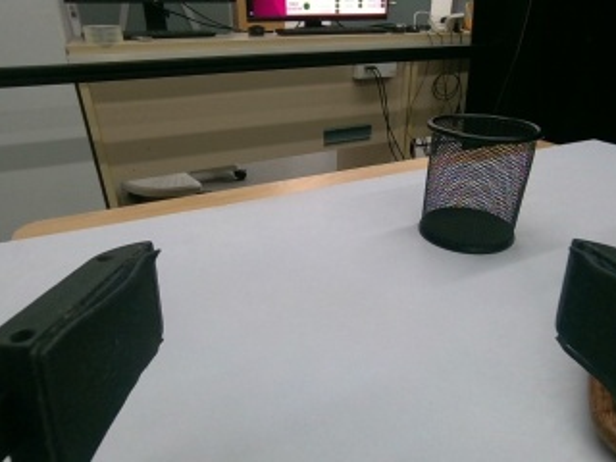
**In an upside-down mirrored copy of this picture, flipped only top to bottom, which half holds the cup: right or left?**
right

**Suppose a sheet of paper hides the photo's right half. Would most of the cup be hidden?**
yes

